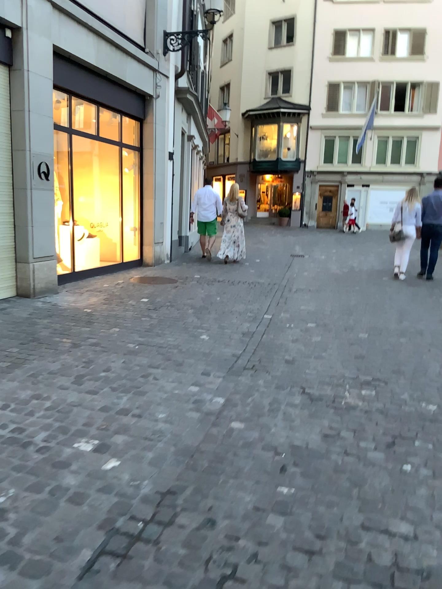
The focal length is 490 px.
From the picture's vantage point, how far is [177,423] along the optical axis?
9.61 ft

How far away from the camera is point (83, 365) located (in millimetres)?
3766

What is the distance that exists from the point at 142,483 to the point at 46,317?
3.06m

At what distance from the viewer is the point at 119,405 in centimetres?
313

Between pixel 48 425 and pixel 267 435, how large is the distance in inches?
49.4

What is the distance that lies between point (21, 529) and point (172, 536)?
0.61m

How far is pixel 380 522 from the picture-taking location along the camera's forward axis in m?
2.02

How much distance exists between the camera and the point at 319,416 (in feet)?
9.92

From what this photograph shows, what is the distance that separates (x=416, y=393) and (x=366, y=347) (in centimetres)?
102

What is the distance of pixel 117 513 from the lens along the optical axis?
81.9 inches

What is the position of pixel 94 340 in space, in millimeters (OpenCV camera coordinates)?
(-1128, 471, 4387)

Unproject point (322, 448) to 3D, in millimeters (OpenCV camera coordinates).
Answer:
(550, 865, 2631)

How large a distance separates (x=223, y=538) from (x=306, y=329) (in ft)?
10.6

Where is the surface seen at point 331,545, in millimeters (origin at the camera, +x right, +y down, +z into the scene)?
(430, 992, 1884)

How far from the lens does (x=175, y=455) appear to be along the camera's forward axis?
8.40ft

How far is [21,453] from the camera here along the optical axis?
250 cm

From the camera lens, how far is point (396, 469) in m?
2.43
